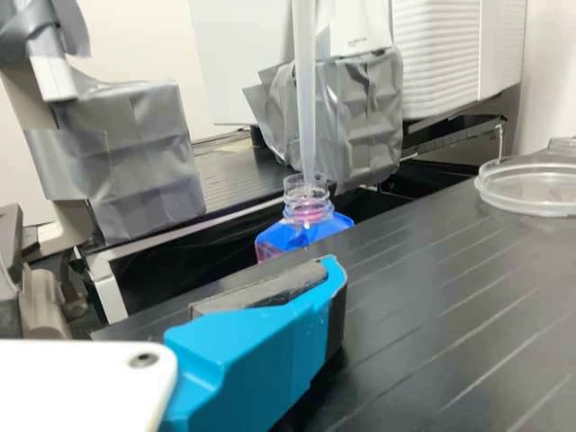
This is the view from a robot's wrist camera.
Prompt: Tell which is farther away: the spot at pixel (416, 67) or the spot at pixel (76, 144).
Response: the spot at pixel (416, 67)

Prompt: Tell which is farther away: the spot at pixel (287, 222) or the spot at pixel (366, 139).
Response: the spot at pixel (366, 139)

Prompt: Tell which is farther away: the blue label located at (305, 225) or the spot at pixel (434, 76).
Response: the spot at pixel (434, 76)

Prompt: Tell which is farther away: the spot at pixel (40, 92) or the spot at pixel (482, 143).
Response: the spot at pixel (482, 143)

